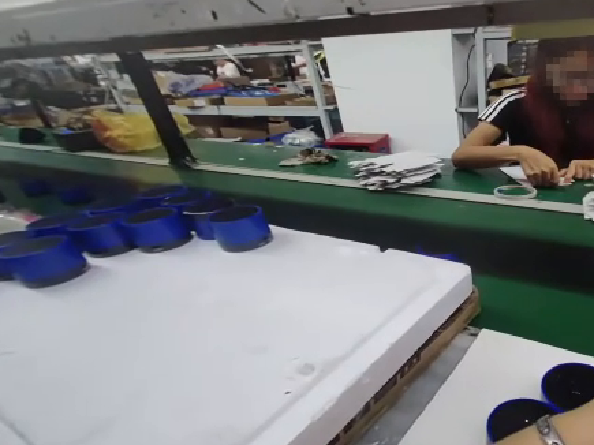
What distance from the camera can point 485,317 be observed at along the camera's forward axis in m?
0.63

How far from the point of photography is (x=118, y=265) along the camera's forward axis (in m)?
0.59

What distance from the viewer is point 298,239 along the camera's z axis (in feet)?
1.79

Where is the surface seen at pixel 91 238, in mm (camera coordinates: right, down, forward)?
(-217, 24, 604)

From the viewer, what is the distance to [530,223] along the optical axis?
689mm

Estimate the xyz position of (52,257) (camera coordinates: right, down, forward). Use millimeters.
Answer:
(-233, 48, 557)

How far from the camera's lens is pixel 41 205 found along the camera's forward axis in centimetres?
127.4

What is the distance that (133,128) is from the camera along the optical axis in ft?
5.85

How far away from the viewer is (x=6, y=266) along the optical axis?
1.850ft

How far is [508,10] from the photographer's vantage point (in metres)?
0.55

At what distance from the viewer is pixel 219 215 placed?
53.6 cm

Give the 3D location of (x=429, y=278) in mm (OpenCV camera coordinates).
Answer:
(123, 72, 398)
